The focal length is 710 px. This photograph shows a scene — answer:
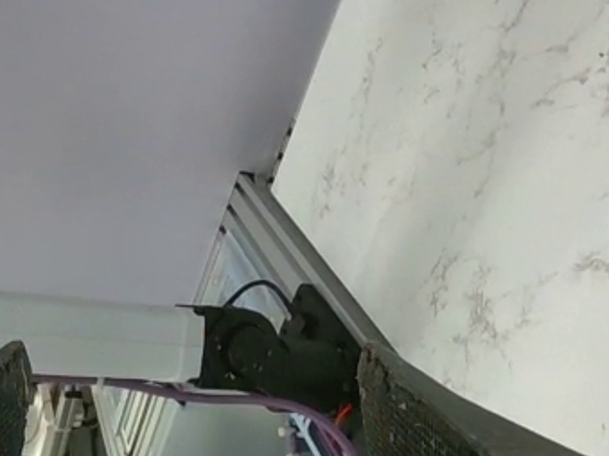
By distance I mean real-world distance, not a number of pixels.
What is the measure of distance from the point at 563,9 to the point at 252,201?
1.357ft

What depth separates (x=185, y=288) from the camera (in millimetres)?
895

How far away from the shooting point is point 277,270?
2.412 feet

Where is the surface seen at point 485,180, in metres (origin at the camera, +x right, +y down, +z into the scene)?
(0.122, -0.032, 0.506)

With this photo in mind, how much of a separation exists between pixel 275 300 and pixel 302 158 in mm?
148

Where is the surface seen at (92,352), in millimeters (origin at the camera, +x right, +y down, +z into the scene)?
(-147, 87, 470)

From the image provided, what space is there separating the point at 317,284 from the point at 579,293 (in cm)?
27.4

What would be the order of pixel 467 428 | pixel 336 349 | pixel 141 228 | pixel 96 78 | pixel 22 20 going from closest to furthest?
pixel 467 428, pixel 336 349, pixel 22 20, pixel 96 78, pixel 141 228

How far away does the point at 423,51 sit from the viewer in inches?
22.97

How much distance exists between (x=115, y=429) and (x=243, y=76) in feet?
2.171

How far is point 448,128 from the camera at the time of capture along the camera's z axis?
1.794 ft

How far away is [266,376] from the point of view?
0.531 metres

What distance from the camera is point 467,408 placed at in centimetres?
10.8

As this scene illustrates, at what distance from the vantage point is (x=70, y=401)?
1.402m

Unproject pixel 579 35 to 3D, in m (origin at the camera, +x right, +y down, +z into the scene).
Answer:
(0.164, -0.116, 0.457)

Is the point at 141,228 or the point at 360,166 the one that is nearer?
the point at 360,166

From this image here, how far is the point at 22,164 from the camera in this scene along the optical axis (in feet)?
2.365

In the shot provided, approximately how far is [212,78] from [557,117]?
0.406 m

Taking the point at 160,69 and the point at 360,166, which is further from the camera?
the point at 160,69

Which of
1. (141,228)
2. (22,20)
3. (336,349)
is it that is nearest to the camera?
(336,349)

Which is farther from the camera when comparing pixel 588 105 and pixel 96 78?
pixel 96 78

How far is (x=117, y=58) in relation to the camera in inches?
27.85

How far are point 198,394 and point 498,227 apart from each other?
25.0 cm
